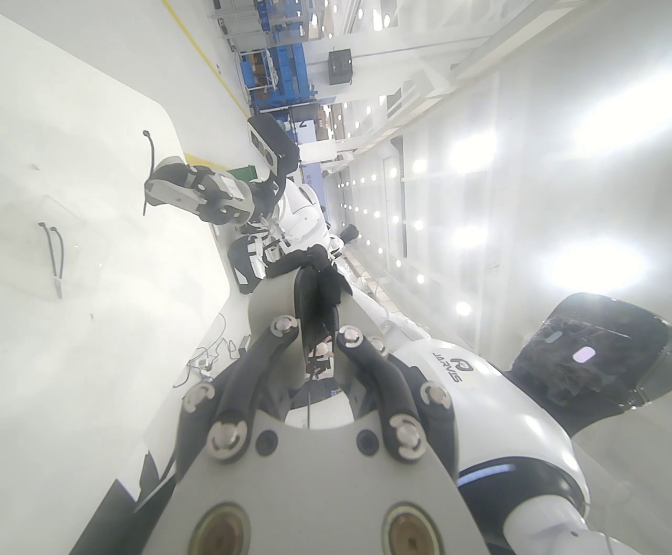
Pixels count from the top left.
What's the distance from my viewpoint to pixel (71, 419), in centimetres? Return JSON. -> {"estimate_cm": 29.7}
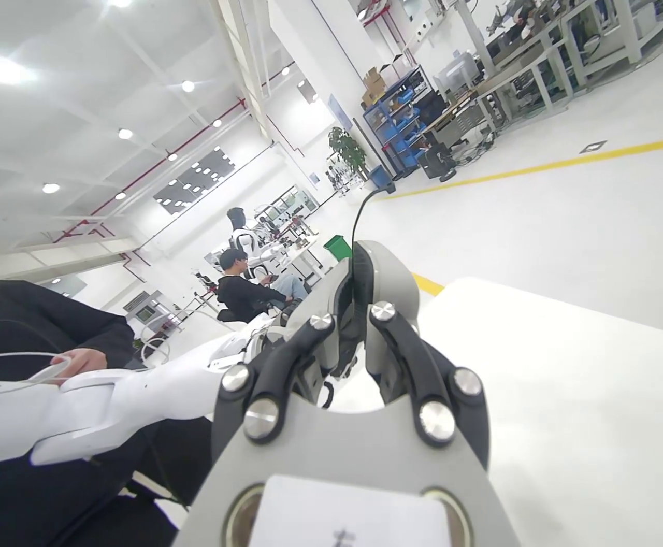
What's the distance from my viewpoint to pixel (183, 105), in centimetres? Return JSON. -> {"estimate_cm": 470.1}
